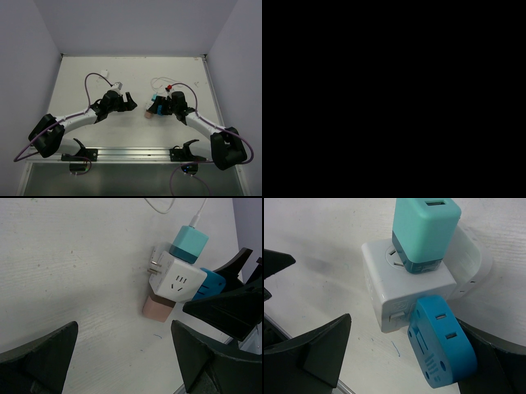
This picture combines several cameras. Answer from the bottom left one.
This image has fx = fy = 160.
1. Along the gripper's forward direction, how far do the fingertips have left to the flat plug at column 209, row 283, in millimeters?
Still 108 millimeters.
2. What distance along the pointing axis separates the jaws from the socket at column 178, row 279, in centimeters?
That'd be 9.2 centimeters.
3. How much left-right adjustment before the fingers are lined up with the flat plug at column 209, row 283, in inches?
5.2 inches to the right.
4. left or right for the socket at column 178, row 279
Right!
